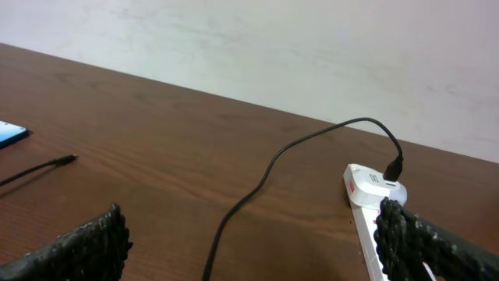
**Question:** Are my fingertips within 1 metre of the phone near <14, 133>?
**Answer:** yes

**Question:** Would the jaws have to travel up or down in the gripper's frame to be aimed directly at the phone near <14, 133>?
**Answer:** down

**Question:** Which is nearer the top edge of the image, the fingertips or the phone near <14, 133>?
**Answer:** the phone near <14, 133>

